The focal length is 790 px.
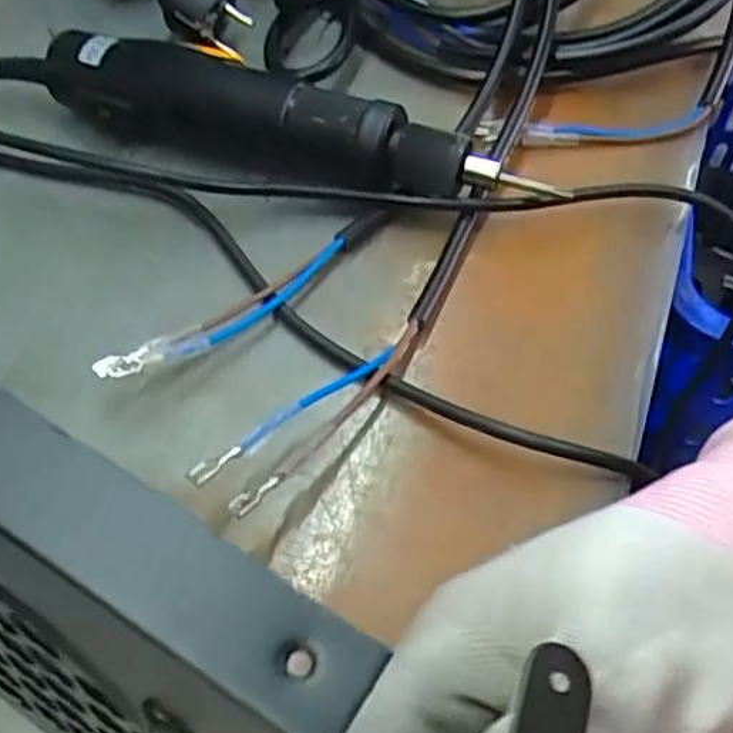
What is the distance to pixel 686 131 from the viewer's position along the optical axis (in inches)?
15.06

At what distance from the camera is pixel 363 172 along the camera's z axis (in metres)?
0.352

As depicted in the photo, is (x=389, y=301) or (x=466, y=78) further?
(x=466, y=78)

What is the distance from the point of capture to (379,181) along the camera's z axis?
35.2 centimetres

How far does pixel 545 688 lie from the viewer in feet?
0.435

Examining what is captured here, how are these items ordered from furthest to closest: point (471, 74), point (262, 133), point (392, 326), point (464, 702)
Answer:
point (471, 74) → point (262, 133) → point (392, 326) → point (464, 702)

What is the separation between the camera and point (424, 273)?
13.34 inches

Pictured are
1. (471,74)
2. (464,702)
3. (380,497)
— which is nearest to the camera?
(464,702)

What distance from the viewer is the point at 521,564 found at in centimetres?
17.5

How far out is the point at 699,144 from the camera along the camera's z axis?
389mm

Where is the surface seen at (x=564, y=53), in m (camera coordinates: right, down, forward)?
(0.098, -0.156, 0.395)

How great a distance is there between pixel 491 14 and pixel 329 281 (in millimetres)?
182

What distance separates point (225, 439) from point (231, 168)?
0.151 metres

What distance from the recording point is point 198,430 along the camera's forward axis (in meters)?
0.294

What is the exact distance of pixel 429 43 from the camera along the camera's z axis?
42.8cm

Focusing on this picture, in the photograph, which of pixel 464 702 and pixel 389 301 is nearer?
pixel 464 702

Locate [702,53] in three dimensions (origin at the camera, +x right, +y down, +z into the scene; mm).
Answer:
(175, -163, 415)

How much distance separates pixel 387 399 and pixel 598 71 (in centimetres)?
21.5

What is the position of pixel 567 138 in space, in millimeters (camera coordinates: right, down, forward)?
(96, -109, 379)

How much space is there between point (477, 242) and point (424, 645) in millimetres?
225

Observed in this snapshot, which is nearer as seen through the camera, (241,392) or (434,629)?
(434,629)

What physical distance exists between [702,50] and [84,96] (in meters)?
0.314

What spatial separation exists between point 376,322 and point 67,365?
0.413 ft
